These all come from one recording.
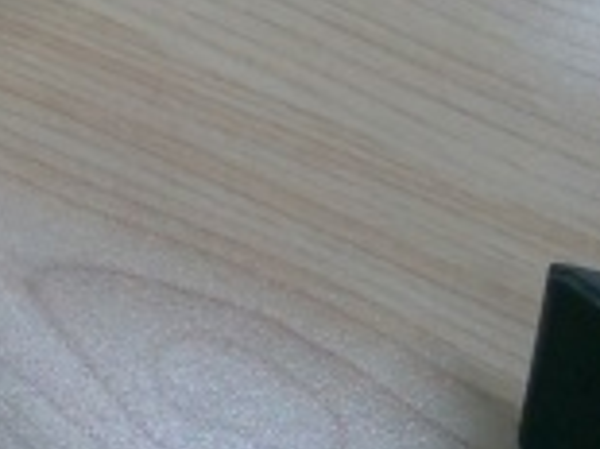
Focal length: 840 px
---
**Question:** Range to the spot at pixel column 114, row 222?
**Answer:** 11.7 cm

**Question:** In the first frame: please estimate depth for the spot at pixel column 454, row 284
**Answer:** 12.1 cm

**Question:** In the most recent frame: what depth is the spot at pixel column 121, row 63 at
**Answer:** 13.4 cm

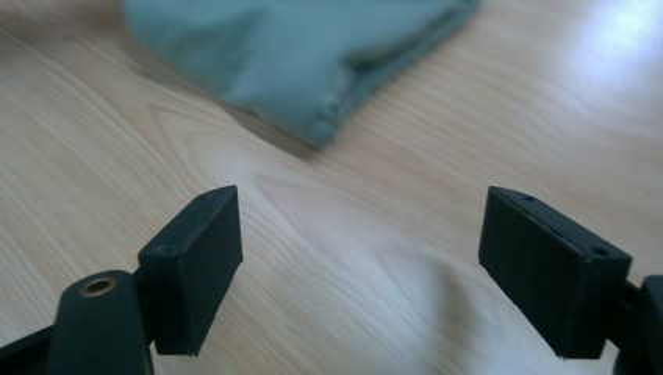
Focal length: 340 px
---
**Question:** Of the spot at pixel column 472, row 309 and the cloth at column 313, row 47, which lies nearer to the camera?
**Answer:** The spot at pixel column 472, row 309

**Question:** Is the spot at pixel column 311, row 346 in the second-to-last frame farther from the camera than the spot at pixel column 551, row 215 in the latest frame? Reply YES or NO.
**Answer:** YES

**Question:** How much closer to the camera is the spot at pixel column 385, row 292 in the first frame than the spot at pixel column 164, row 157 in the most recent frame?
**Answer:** 3.0 cm

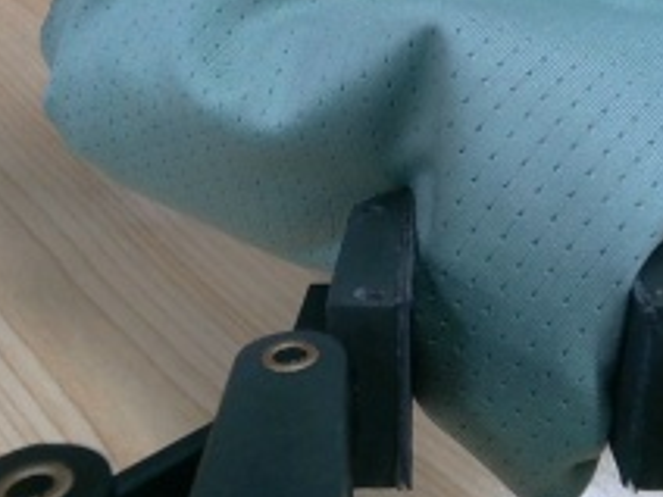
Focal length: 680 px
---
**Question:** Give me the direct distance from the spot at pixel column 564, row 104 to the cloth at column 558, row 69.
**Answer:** 0.5 cm

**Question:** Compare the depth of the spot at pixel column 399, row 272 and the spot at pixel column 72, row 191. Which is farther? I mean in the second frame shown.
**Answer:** The spot at pixel column 72, row 191

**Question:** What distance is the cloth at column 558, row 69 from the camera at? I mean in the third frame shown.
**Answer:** 7.9 cm

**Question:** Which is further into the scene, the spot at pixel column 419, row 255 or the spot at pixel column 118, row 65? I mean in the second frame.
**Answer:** The spot at pixel column 118, row 65

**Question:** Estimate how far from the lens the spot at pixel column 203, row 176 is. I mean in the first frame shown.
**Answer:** 12.4 cm

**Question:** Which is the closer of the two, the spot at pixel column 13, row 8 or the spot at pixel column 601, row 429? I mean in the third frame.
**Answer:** The spot at pixel column 601, row 429

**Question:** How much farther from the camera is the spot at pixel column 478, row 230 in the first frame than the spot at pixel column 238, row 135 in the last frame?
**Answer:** 3.2 cm

